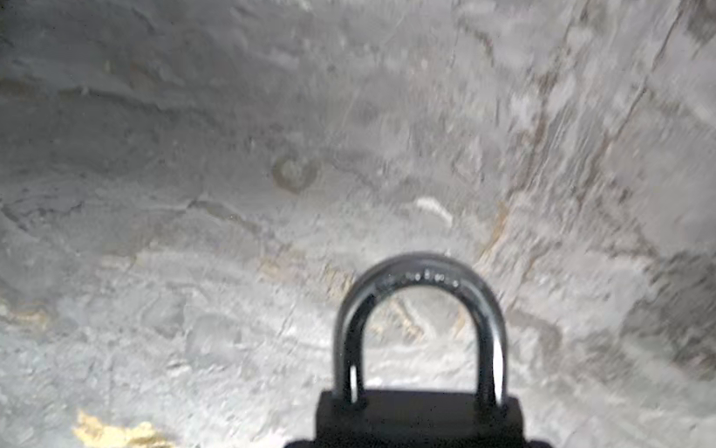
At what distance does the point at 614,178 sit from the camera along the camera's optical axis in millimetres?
220

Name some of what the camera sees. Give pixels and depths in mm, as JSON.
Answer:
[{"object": "held padlock", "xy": [416, 435], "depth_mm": 86}]

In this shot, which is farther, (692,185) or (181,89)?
(692,185)

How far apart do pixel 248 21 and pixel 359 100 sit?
1.73 inches

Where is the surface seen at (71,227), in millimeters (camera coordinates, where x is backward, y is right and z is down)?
(-191, -86, -1)

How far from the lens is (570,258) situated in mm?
220

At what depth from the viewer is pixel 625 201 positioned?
0.22m

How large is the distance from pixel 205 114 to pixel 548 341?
14.5 centimetres

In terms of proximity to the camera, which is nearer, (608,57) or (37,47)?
(37,47)

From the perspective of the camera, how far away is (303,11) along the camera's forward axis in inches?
7.65

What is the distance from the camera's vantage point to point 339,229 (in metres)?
0.20

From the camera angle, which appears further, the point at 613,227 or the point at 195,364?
the point at 613,227

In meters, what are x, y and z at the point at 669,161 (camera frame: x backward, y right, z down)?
(-0.223, 0.127, -0.024)

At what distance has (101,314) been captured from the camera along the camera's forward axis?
195 millimetres

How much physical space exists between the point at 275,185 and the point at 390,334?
0.206ft

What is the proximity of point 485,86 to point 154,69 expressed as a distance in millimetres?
112

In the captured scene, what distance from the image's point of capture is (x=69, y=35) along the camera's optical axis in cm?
18.4

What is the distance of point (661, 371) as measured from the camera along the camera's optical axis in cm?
23.2
